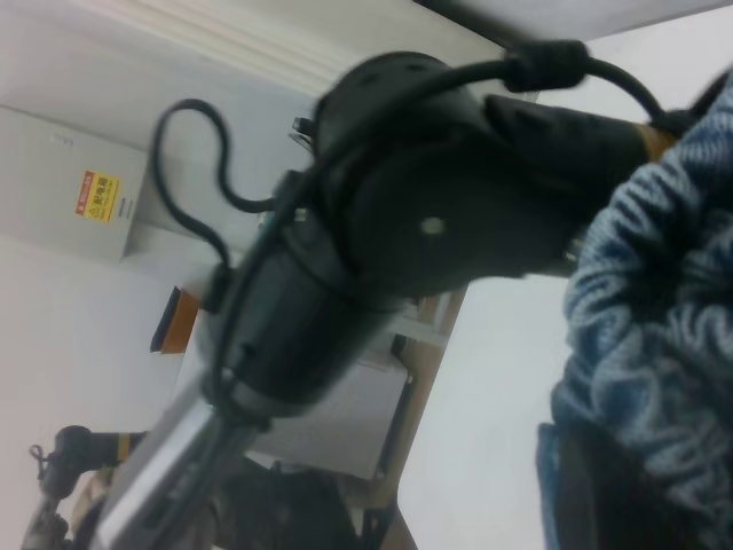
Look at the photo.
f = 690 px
**Question:** Quick sanity check: the surface at (410,21) more than 2 m out from the camera?
**Answer:** Nope.

**Question:** Let me know the depth of the yellow label located at (101,195).
**Answer:** The distance from the camera to the yellow label located at (101,195) is 2.93 m.

**Question:** How far from the camera would you say the surface at (260,186) is?
**Answer:** The depth of the surface at (260,186) is 3.03 m.

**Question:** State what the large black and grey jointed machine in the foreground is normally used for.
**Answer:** Moving and handling objects

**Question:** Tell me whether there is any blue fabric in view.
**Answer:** Yes, there is gathered blue fabric on the right side.

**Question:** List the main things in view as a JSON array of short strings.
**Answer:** ["robot arm in the foreground", "black cable", "gathered blue fabric", "white surface", "grey wall box with warning labels", "second robot arm in the background", "white wall"]

